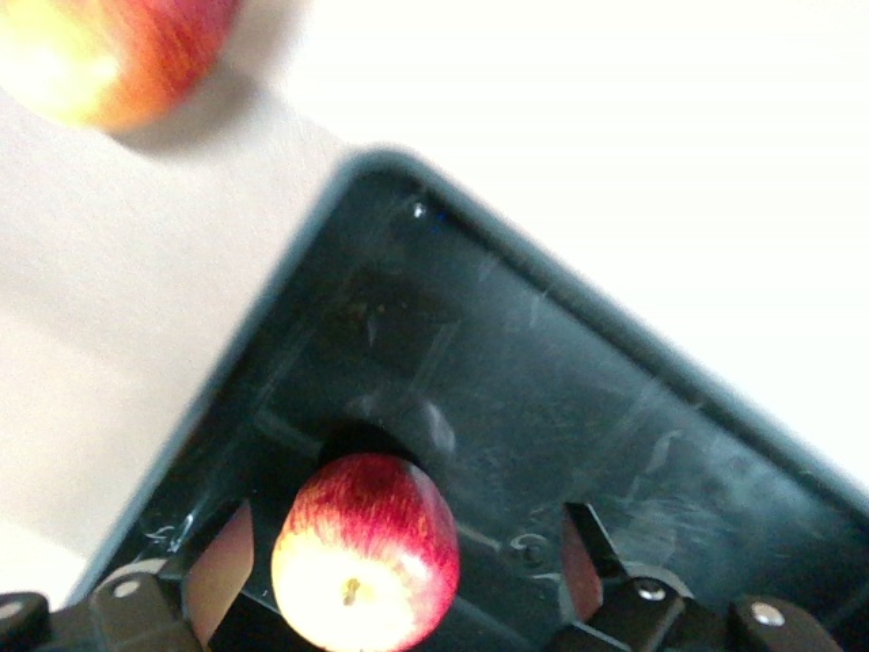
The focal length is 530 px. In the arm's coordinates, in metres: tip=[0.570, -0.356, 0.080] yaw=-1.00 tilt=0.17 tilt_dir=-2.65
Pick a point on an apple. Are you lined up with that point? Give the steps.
Apple: pixel (367, 546)
Going straight down, the gripper lands at: (418, 424)
Offset right in the picture ≈ -0.015 m
Offset up in the picture ≈ -0.019 m
Picture right, in the arm's axes = (cos(yaw), sin(yaw)) = (cos(-1.00), sin(-1.00)) = (0.540, -0.841)
Picture up, in the arm's axes = (-sin(yaw), cos(yaw)) = (0.841, 0.540)
Move = offset right * picture right + offset up * picture up = -0.015 * (0.540, -0.841) + (-0.019) * (0.841, 0.540) = (-0.024, 0.002) m
New position = tip + move = (0.570, -0.356) + (-0.024, 0.002) = (0.546, -0.354) m
Distance to move = sqrt((-0.024)^2 + 0.002^2) = 0.024 m
Lined up (within 0.02 m)? 0.024 >= 0.02, so no
